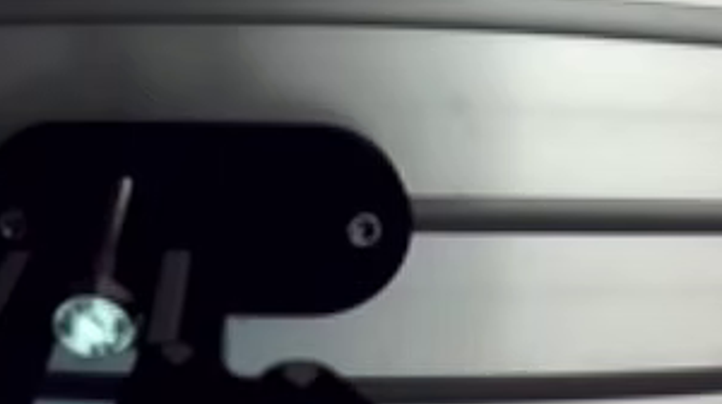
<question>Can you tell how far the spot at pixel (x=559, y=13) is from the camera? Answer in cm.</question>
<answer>21.6 cm</answer>
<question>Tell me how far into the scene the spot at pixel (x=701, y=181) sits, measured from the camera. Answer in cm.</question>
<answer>22.9 cm</answer>
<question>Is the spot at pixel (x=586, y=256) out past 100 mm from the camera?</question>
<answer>yes</answer>
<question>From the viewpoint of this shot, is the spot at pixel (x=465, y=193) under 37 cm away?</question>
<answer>yes</answer>
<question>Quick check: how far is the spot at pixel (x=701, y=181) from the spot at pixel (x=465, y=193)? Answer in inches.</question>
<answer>2.5 in</answer>
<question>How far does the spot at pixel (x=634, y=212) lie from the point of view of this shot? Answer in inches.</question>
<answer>9.3 in</answer>
